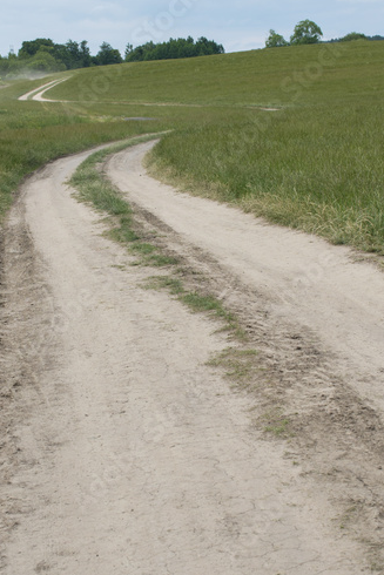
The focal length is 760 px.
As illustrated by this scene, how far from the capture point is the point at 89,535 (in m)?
3.24

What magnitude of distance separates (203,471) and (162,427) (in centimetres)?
59

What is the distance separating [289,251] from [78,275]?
7.87 ft

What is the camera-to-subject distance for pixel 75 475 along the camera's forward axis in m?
3.80

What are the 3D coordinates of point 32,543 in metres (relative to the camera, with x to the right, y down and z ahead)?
(-0.68, 1.10, 3.24)

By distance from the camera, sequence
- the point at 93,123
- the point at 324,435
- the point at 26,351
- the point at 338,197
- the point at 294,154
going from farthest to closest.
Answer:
1. the point at 93,123
2. the point at 294,154
3. the point at 338,197
4. the point at 26,351
5. the point at 324,435

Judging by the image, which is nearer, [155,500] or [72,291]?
[155,500]

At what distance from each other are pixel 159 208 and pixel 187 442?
887 centimetres

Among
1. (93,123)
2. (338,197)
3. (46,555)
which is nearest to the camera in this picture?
(46,555)

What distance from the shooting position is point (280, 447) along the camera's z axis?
3877mm

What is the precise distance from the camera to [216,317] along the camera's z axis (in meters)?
6.25

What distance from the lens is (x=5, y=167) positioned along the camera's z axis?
20.2 m

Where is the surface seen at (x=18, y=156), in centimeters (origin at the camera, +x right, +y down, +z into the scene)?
(-517, -389, 2267)

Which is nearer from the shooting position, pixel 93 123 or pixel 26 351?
pixel 26 351

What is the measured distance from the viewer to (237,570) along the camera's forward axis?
287 cm

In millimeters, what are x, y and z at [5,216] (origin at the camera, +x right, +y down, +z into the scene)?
(-3288, -1252, 13415)

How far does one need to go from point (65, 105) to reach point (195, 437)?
60903mm

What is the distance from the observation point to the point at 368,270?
7.50 meters

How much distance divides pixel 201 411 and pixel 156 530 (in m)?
1.26

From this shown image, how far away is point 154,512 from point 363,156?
10.4m

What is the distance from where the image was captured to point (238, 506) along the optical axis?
335 centimetres

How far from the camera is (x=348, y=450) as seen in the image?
12.4ft
